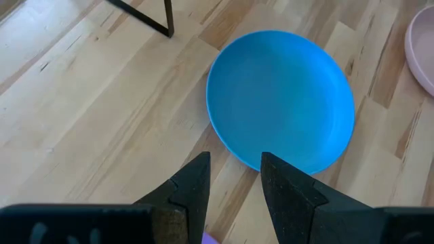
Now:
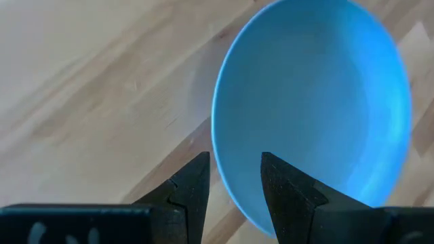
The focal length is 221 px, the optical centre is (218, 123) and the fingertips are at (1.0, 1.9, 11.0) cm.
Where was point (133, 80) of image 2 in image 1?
[165, 110]
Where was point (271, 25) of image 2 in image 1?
[231, 59]
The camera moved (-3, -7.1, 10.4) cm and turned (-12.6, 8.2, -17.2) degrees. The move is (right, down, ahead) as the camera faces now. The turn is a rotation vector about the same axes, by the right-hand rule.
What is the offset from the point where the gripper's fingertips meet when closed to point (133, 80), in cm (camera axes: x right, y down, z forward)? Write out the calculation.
Match in image 1: (165, 110)
Lens distortion: small
With the camera's turn undone = (165, 110) rotated by (12.6, -8.2, 17.2) degrees = (142, 37)
Parallax in y = 37 - 80 = -43 px
Pixels from centre = 37 - 123 = -86 px
Depth = (focal length * move down - pixels from centre * move ahead) / parallax = (221 * (-7.1) - (-86) * 10.4) / (-43) = (-1569.1 - (-894.4)) / (-43) = -674.7 / (-43) = 15.7 cm
Right of the camera = (x - centre x) * depth / focal length = (133 - 218) * 15.7 / 221 = -6.0 cm
Down from the camera = (y - centre y) * depth / focal length = (80 - 123) * 15.7 / 221 = -3.1 cm
Offset = (right, down, depth) - fingertips = (-6.0, -3.1, 15.7) - (1.0, 1.9, 11.0) = (-7.0, -5.0, 4.7) cm
Would the fingertips close on that exact spot? no
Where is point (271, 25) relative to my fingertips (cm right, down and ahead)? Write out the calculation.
Match in image 1: (231, 59)
Lens distortion: small
With the camera's turn undone = (231, 59) rotated by (12.6, -8.2, 17.2) degrees = (227, 6)
Parallax in x = 227 - 271 = -44 px
Pixels from centre = 227 - 218 = 9 px
Depth = (focal length * move right - pixels from centre * move ahead) / parallax = (221 * (-3) - 9 * 10.4) / (-44) = (-663 - 93.6) / (-44) = -756.6 / (-44) = 17.2 cm
Right of the camera ~ 4.2 cm
Down from the camera ~ -7.8 cm
Offset = (right, down, depth) - fingertips = (4.2, -7.8, 17.2) - (1.0, 1.9, 11.0) = (3.2, -9.7, 6.2) cm
Would the fingertips close on that exact spot? no
